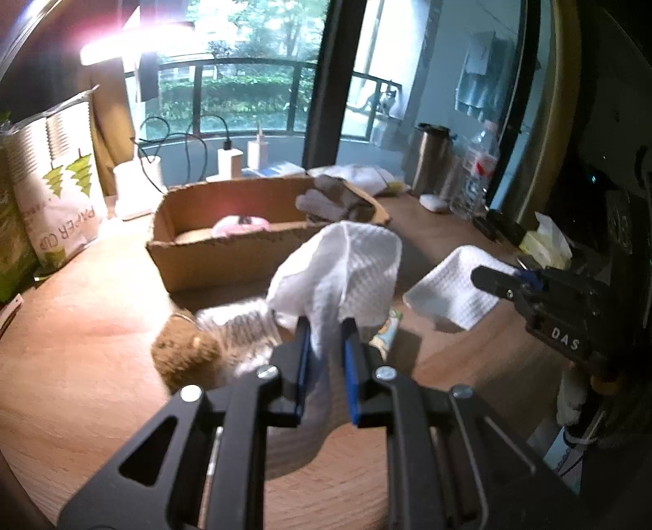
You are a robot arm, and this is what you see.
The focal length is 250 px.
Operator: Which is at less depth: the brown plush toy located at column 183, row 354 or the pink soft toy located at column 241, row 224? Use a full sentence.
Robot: Checking the brown plush toy located at column 183, row 354 against the pink soft toy located at column 241, row 224, the one with less depth is the brown plush toy.
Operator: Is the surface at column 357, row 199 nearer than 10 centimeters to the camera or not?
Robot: no
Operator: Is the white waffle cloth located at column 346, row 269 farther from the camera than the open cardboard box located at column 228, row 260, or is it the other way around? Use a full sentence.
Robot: Comparing the open cardboard box located at column 228, row 260 and the white waffle cloth located at column 346, row 269, the more distant object is the open cardboard box.
